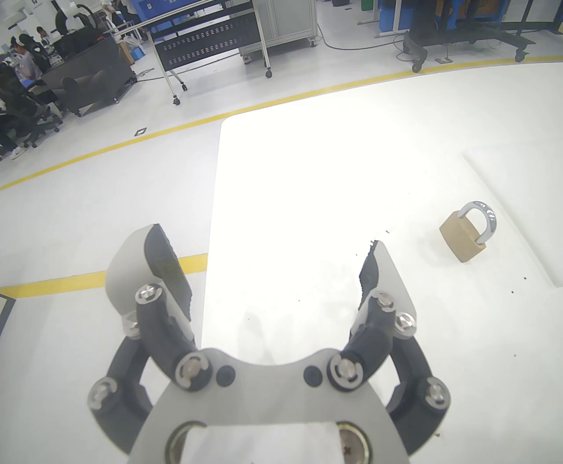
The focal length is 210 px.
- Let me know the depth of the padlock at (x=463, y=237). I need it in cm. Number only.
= 20.2
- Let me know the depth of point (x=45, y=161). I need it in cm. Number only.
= 224.3
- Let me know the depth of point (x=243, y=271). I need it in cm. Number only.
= 25.8
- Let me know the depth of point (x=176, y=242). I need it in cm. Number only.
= 118.8
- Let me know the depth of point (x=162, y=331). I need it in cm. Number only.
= 6.8
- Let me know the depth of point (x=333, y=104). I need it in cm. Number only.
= 40.4
